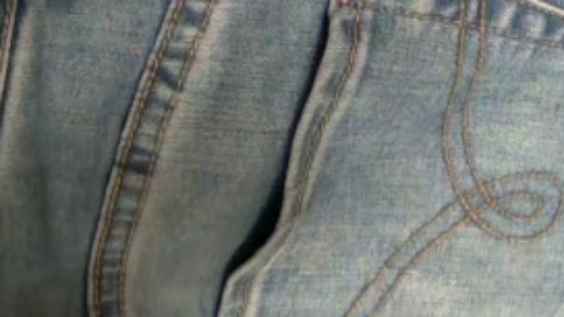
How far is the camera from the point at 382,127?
18.2 cm

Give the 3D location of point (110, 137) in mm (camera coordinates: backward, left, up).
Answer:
(-165, 42, 5)

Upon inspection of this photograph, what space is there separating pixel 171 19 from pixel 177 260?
0.217ft

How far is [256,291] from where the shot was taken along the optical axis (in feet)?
0.639

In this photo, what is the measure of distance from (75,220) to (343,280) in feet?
0.269

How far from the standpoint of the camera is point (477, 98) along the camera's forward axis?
0.188 metres

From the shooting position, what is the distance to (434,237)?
0.208 metres

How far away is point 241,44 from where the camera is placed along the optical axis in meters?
0.161

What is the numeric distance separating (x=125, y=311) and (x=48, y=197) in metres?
0.039

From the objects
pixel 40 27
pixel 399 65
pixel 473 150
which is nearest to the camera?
pixel 40 27

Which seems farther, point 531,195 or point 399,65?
point 531,195

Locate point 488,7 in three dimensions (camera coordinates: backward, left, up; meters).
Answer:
(-0.170, -0.052, 0.038)

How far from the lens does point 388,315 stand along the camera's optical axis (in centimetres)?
21.4

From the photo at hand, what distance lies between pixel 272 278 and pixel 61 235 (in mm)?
61

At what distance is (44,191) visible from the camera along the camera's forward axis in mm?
163

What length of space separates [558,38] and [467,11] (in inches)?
1.24

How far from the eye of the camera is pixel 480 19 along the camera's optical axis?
0.172m

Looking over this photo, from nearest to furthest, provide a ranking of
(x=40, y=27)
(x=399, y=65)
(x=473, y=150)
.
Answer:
1. (x=40, y=27)
2. (x=399, y=65)
3. (x=473, y=150)

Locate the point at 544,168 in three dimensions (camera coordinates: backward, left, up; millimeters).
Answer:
(-209, -81, -3)

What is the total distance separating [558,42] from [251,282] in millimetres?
108

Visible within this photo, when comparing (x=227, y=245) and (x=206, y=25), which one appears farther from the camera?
(x=227, y=245)

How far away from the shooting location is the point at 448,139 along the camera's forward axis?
0.194m

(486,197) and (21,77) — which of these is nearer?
(21,77)
